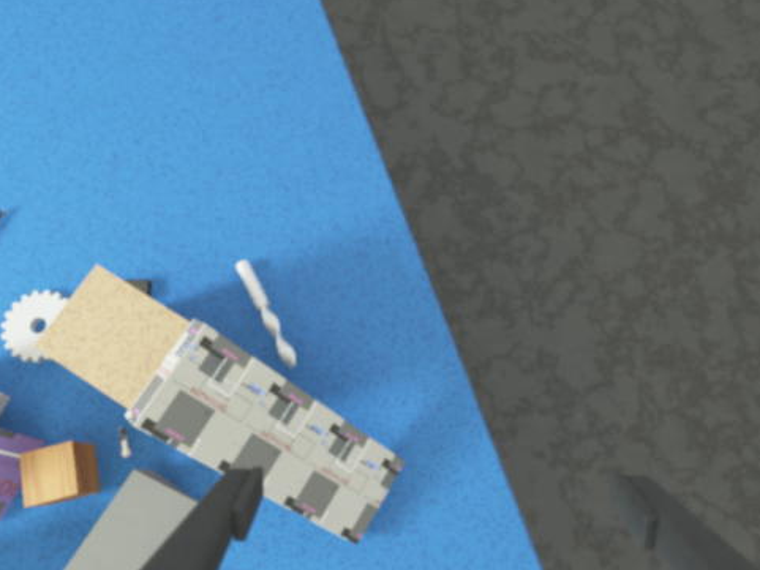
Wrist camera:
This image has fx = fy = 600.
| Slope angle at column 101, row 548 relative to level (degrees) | 35 |
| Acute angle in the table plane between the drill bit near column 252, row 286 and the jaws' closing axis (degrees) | 61 |
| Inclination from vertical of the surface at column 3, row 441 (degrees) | 24 |
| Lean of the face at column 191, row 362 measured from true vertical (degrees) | 50 |
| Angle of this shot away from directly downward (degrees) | 18 |
